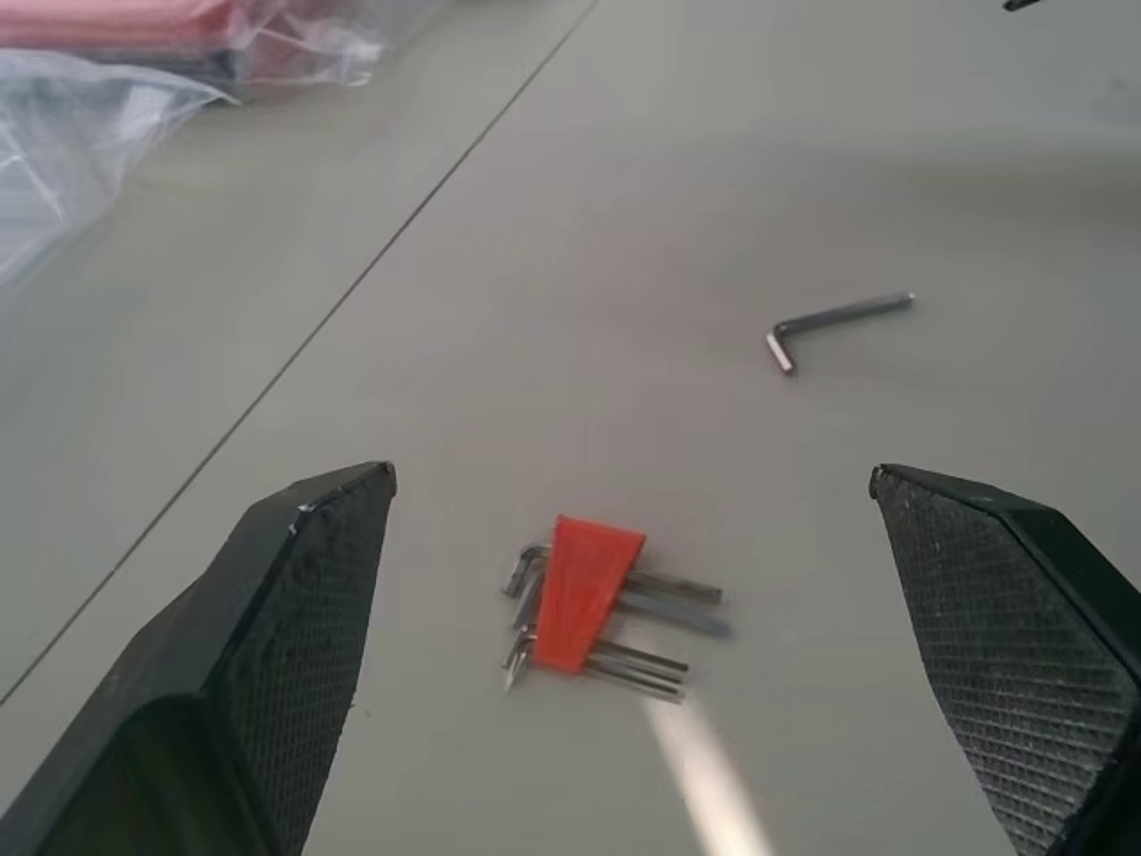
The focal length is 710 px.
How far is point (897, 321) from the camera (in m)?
0.29
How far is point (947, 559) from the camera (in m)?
0.08
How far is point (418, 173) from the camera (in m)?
0.39
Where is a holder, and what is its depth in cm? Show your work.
Location: (591, 596)
Opposite edges: (568, 673), (601, 525)
Span in pixels = √((601 - 568)² + (673 - 525)²) = 152 px
Actual span ≈ 4.8 cm
Distance from the camera = focal length · actual span / span in pixels = 710 · 4.8 / 152 = 22.4 cm
